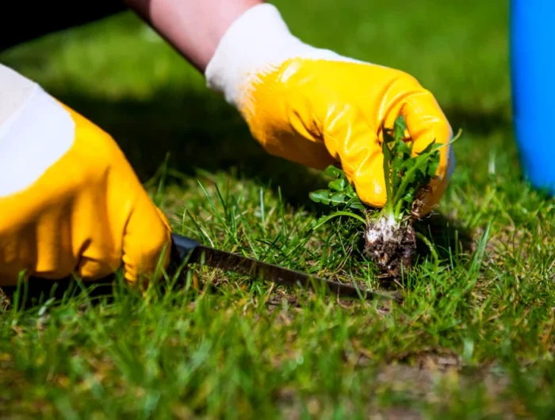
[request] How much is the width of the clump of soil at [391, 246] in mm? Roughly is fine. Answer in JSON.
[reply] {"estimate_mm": 36}
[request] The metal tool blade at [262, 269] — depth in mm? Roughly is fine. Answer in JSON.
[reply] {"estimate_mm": 664}
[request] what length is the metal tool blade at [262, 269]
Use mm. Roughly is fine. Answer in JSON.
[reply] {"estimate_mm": 156}
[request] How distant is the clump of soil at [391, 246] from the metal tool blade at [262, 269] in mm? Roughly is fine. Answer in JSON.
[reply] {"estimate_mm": 89}
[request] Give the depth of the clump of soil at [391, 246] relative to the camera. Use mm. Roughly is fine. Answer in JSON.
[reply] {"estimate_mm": 660}
